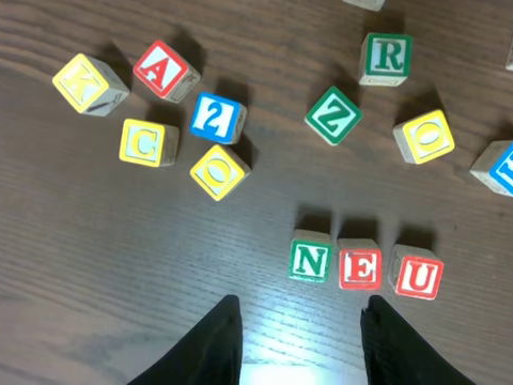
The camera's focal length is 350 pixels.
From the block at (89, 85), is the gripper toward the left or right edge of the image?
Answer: Right
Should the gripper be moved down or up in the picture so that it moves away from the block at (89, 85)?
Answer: Down
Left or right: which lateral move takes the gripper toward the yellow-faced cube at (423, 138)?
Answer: Right
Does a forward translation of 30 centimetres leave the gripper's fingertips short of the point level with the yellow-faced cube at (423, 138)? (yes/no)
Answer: No
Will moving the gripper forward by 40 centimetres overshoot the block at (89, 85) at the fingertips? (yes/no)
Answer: Yes
